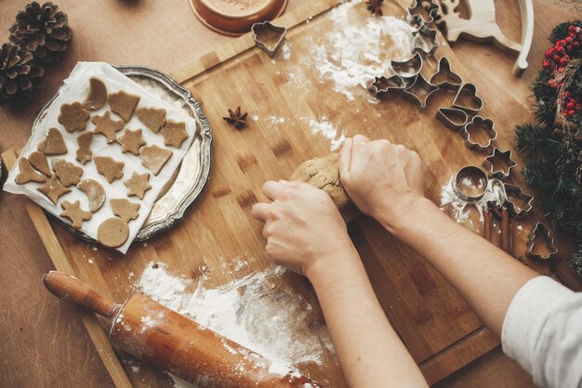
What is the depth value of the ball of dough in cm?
Maybe 82.8 cm.
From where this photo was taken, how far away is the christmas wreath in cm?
Around 85.7 cm.
